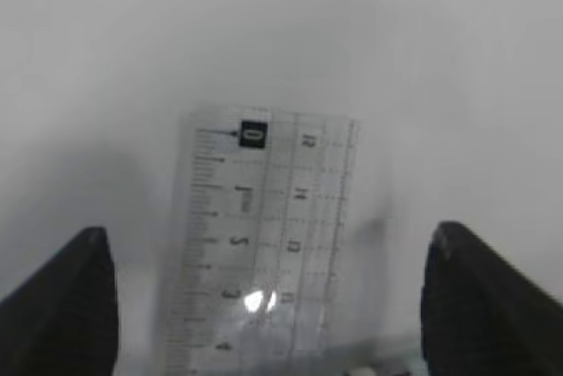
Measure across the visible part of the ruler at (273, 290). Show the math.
Real size: about 3.3 cm
Endpoints: (174, 280), (334, 297)
Apparent size = sqrt((334 - 174)^2 + (297 - 280)^2) = 161 px
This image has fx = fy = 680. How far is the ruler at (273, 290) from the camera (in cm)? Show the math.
Distance = focal length * real size / apparent size = 680 * 3.3 / 161 = 13.9 cm
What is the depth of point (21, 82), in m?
0.127
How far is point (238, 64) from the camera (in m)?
0.134
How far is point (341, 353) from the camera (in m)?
0.145
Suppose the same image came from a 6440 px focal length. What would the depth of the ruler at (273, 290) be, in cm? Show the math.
Distance = focal length * real size / apparent size = 6440 * 3.3 / 161 = 132.0 cm
